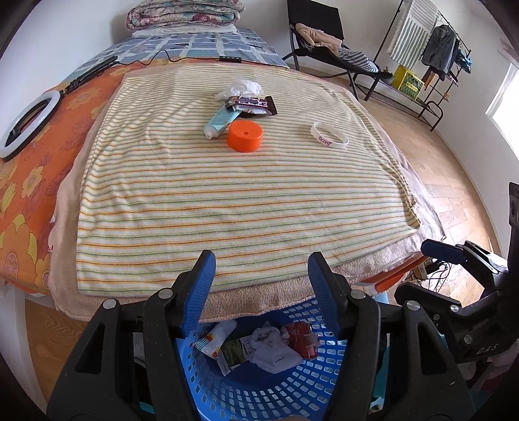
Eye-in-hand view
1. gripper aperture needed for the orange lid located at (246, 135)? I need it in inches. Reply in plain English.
The orange lid located at (246, 135) has a width of 1.7 in.
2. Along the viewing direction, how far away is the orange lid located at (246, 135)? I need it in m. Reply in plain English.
The camera is separated from the orange lid located at (246, 135) by 0.246 m.
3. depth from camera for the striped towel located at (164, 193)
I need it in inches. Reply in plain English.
From the lens, the striped towel located at (164, 193) is about 7.8 in away.
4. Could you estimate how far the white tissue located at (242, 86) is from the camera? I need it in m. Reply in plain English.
Along the camera's viewing axis, the white tissue located at (242, 86) is 0.306 m out.
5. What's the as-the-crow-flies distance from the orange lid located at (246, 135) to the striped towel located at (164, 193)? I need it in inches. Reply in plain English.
distance from the orange lid located at (246, 135) to the striped towel located at (164, 193) is roughly 4.9 in
